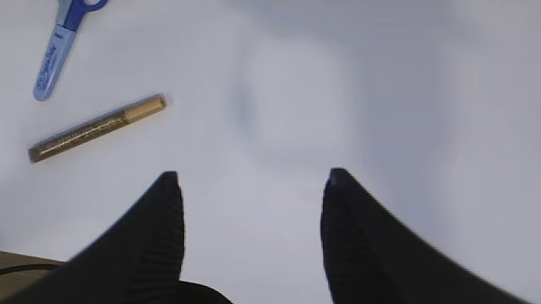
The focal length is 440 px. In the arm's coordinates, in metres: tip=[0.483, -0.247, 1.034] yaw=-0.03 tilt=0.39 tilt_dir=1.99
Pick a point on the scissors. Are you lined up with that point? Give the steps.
Scissors: at (73, 7)
Going straight down, the gripper lands at: (296, 96)
Offset right in the image ~ -0.193 m
Offset up in the image ~ 0.075 m
Image right, in the arm's axes = (cos(yaw), sin(yaw)) = (cos(-0.03), sin(-0.03)) = (1.000, -0.030)
Image up, in the arm's axes = (-sin(yaw), cos(yaw)) = (0.030, 1.000)
Move = offset right * image right + offset up * image up = -0.193 * (1.000, -0.030) + 0.075 * (0.030, 1.000) = (-0.191, 0.081) m
New position = tip + move = (0.483, -0.247) + (-0.191, 0.081) = (0.292, -0.166) m
Length of the move = sqrt((-0.191)**2 + 0.081**2) = 0.207 m
Lined up (within 0.02 m)? 0.207 >= 0.02, so no
